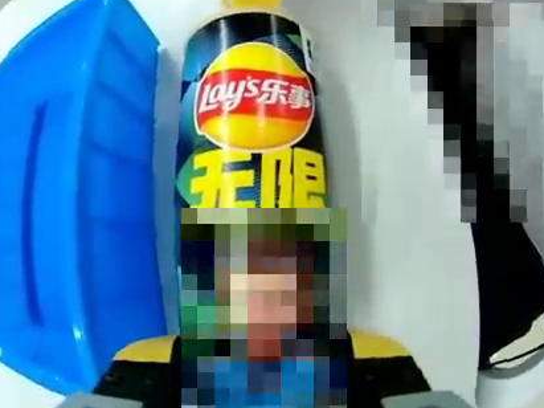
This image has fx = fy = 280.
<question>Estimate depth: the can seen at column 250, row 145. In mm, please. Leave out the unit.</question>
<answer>87</answer>
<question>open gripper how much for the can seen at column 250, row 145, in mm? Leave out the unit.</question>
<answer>51</answer>
